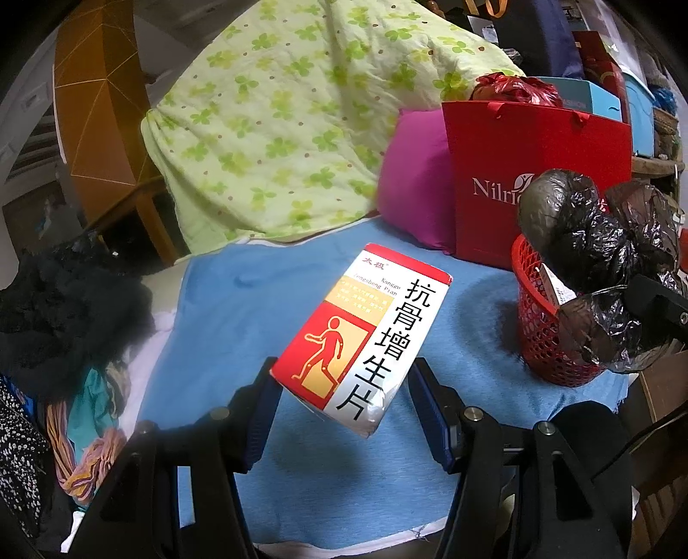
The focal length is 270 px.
Query: How far into the scene is pixel 271,504, counting from the camera, in m? Leave out the unit.
Result: 0.239
Query: Could you estimate how far pixel 327,316 is from the camera, in m? Leave out the unit.
Result: 0.110
Query: Estimate how far from the lens pixel 246,107 is. Give it in m. Leave out the unit.
Result: 0.843
Query: Out of pixel 321,369 and pixel 249,96, which one is the farther away?
Result: pixel 249,96
Query: what is distance of pixel 365,382 to the camera
Give it in m. Leave out the unit.
Result: 0.094
Query: From the viewpoint of this shot, is pixel 320,373 under 0.2 m away? True or false?
Result: true
Query: How far off is pixel 271,504 from pixel 249,96, in m? Leave out the unit.
Result: 1.272
Query: Q: distance between pixel 320,373 and pixel 327,316, in m? Leave out the unit.
Result: 0.024
